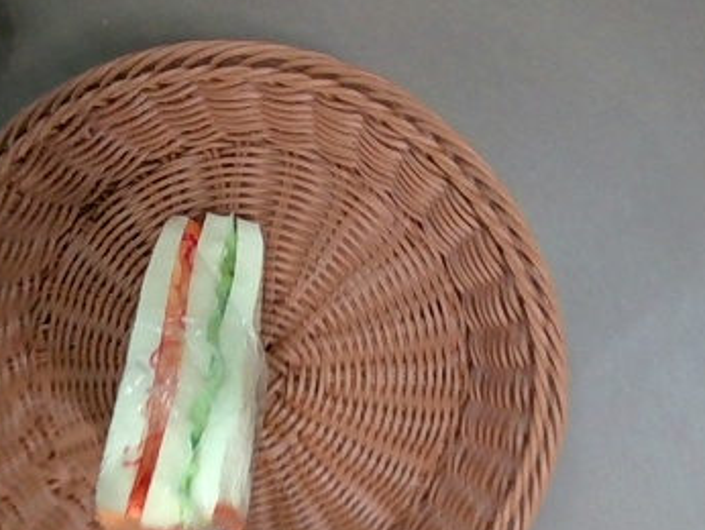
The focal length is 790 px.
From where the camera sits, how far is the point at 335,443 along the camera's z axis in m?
0.381

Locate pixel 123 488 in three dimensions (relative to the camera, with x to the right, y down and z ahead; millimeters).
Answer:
(-83, 80, 274)

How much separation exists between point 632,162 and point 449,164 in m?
0.103

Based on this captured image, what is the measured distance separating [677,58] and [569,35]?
0.050m

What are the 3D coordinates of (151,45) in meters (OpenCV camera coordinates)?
(-0.096, -0.103, 0.384)

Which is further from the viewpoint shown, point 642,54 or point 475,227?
point 642,54

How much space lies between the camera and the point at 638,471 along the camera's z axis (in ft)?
1.288

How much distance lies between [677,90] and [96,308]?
0.291 m

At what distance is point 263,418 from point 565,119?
7.90 inches

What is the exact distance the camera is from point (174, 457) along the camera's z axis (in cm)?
28.4

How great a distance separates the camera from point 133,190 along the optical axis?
0.381m

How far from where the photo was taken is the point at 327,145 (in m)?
0.369

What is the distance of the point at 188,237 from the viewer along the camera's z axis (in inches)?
14.04

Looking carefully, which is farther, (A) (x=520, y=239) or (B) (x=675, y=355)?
(B) (x=675, y=355)

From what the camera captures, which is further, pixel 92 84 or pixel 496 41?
pixel 496 41

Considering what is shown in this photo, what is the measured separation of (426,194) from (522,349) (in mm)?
80

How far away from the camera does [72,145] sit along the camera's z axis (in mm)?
354

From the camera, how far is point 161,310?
32.6 cm

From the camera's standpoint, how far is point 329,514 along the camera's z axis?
1.267 feet

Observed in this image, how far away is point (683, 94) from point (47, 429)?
0.347 meters

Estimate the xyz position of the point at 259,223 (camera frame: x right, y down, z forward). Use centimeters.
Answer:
(-4.4, -1.9, 37.8)
